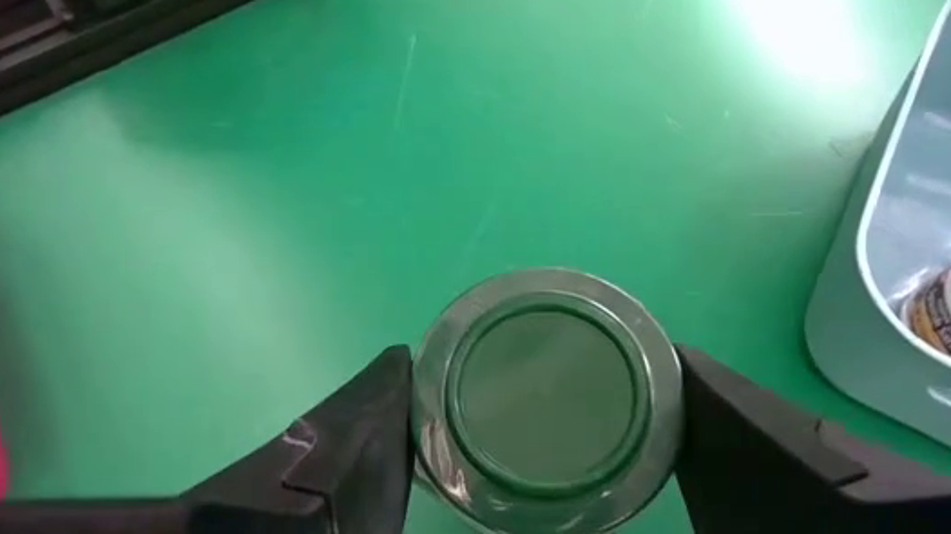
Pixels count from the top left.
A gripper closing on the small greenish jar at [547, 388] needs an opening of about 4.3 centimetres.
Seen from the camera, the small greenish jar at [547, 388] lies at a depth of 9.3 centimetres.
